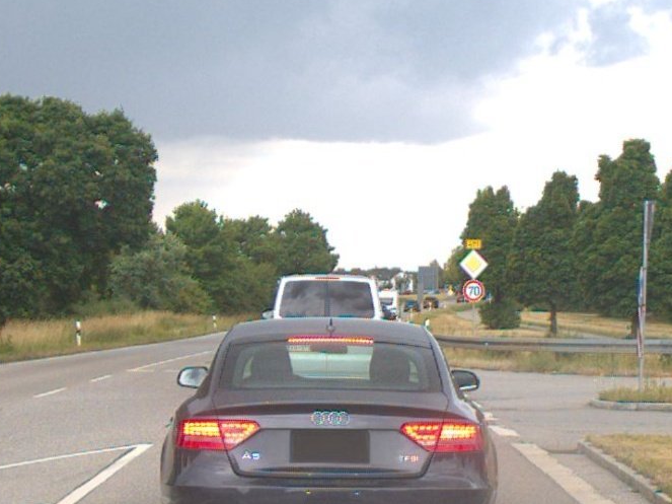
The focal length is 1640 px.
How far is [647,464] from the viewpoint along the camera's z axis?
14.2 m

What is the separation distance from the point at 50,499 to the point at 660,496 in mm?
4691

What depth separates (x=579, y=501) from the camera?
12514 mm

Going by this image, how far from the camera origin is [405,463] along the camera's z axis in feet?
26.3

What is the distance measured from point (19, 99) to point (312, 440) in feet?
219

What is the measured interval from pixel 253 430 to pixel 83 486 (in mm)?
5847

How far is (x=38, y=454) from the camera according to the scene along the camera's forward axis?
652 inches

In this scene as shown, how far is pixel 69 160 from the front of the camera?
231ft

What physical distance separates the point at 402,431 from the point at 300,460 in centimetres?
55

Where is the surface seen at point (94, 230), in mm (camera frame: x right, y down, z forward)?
(-10510, -859, 71628)

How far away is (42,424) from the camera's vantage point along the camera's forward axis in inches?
814

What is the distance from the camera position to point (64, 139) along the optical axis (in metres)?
71.3

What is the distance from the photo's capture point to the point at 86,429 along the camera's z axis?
66.3 ft

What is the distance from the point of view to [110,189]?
70874 mm

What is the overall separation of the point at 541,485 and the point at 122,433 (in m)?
6.88

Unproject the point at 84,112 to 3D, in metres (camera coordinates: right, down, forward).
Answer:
(-11.11, -5.90, 72.95)

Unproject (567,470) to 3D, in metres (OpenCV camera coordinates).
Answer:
(2.14, 1.92, 15.09)

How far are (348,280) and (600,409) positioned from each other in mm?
4264
